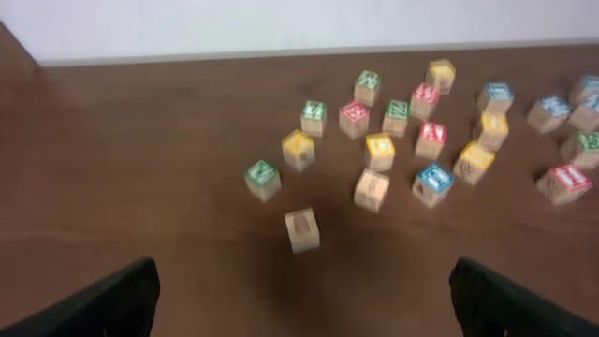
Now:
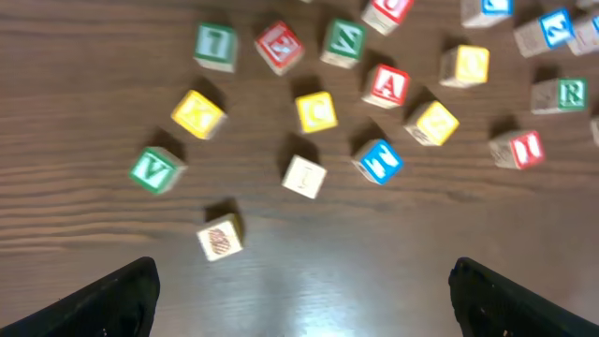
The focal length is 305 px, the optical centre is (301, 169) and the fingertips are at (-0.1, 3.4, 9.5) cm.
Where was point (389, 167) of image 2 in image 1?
[443, 179]
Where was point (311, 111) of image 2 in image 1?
[376, 143]
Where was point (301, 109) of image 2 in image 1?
[369, 143]
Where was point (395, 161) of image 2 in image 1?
[447, 176]
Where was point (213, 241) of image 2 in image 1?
[296, 224]
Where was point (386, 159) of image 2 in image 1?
[439, 174]
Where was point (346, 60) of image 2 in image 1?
[399, 122]
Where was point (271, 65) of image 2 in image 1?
[347, 131]
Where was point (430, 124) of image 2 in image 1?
[471, 155]
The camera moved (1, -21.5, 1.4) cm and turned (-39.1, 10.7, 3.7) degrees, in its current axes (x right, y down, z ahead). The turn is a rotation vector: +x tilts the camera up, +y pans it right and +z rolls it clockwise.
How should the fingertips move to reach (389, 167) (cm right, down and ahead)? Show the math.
Match in image 1: (443, 179)
Lens distortion: small
With the camera's turn undone = (443, 179) rotated by (39.1, -10.7, -3.7) degrees = (396, -64)
Disparity in y = -64 - 167 = -231 px
Pixels from centre = -64 - 169 = -233 px
Depth = (focal length * move down - pixels from centre * move ahead) / disparity = (305 * (-21.5) - (-233) * 1.4) / (-231) = (-6557.5 - (-326.2)) / (-231) = -6231.3 / (-231) = 27.0 cm
Right of the camera = (x - centre x) * depth / focal length = (389 - 301) * 27.0 / 305 = 7.8 cm
Down from the camera = (y - centre y) * depth / focal length = (167 - 169) * 27.0 / 305 = -0.2 cm
Offset = (right, down, depth) - fingertips = (7.8, -0.2, 27.0) - (-0.1, 3.4, 9.5) = (7.9, -3.6, 17.5) cm
Between the fingers? no
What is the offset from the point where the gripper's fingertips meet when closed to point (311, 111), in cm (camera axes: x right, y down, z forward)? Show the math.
Match in image 1: (376, 143)
Lens distortion: small
With the camera's turn undone = (376, 143) rotated by (39.1, -10.7, -3.7) degrees = (321, -125)
Disparity in y = -125 - 111 = -236 px
Pixels from centre = -125 - 169 = -294 px
Depth = (focal length * move down - pixels from centre * move ahead) / disparity = (305 * (-21.5) - (-294) * 1.4) / (-236) = (-6557.5 - (-411.6)) / (-236) = -6145.9 / (-236) = 26.0 cm
Right of the camera = (x - centre x) * depth / focal length = (311 - 301) * 26.0 / 305 = 0.9 cm
Down from the camera = (y - centre y) * depth / focal length = (111 - 169) * 26.0 / 305 = -4.9 cm
Offset = (right, down, depth) - fingertips = (0.9, -4.9, 26.0) - (-0.1, 3.4, 9.5) = (1.0, -8.3, 16.5) cm
Between the fingers? no
